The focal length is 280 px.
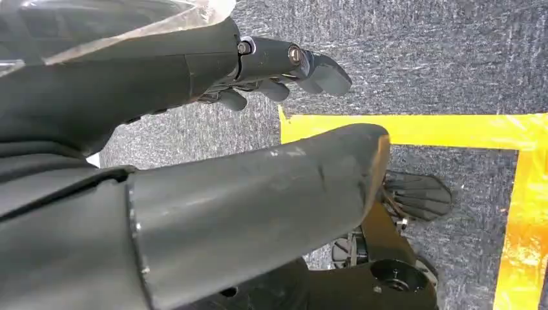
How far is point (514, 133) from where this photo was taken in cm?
53.2

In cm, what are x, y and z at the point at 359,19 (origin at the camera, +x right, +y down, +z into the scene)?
(19.4, -33.1, 66.1)

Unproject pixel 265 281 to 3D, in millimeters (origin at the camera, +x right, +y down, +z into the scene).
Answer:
(-7, 72, 158)

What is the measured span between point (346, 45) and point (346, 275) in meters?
0.591

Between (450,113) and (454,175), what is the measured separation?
0.136 meters

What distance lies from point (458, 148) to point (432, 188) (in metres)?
0.101

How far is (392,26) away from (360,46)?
0.081m

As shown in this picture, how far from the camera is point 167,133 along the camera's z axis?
1136 millimetres

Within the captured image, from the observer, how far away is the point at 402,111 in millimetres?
637

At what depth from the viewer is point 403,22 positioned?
607 millimetres

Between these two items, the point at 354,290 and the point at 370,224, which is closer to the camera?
the point at 354,290

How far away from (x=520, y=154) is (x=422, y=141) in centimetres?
17.4

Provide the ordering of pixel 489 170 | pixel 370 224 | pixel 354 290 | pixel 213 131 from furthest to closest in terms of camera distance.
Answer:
1. pixel 213 131
2. pixel 489 170
3. pixel 370 224
4. pixel 354 290

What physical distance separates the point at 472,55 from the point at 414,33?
0.123 meters

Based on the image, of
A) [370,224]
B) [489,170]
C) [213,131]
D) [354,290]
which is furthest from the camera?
[213,131]

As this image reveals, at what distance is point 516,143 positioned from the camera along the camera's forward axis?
53.4cm

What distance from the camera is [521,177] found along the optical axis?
539 mm

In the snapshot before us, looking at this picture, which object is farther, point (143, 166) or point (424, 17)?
point (143, 166)

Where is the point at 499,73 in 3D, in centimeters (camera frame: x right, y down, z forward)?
(42.8, -16.0, 53.0)

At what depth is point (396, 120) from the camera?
2.129 feet

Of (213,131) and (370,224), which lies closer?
(370,224)

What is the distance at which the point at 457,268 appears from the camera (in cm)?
62.6

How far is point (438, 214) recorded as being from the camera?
618 millimetres
